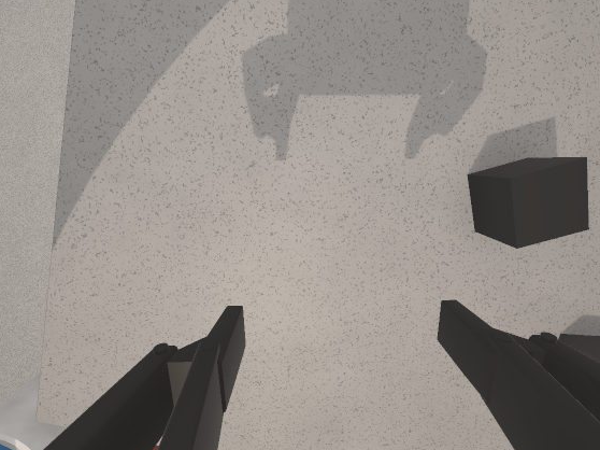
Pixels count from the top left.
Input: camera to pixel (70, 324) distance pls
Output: 28.1 cm.
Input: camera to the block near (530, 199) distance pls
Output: 20.3 cm.
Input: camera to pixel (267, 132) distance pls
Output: 24.4 cm.
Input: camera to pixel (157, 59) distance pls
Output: 23.2 cm.
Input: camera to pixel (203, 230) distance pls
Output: 26.2 cm.
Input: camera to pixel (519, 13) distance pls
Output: 22.5 cm.
